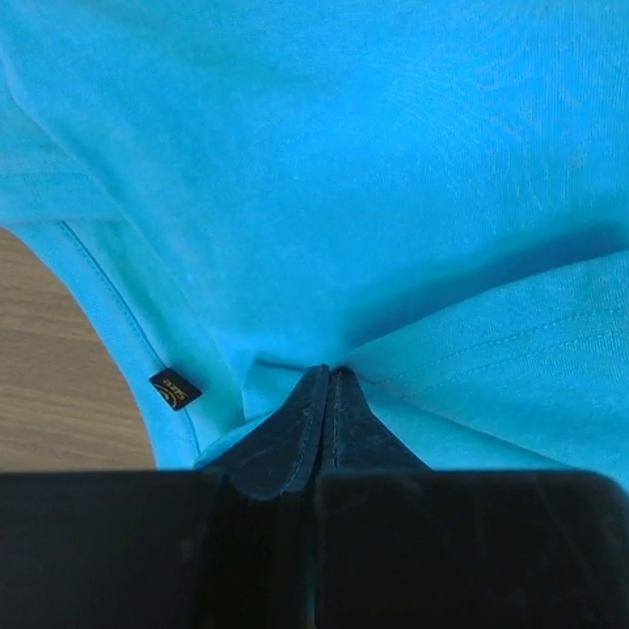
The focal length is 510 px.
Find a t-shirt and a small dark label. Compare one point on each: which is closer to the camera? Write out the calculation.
T-shirt: at (454, 236), depth ≈ 13.7 cm
Small dark label: at (174, 388), depth ≈ 18.9 cm
Comparison: 13.7 < 18.9
Closer to the camera: t-shirt
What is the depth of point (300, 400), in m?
0.11
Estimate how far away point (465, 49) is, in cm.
11.4
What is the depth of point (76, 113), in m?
0.14
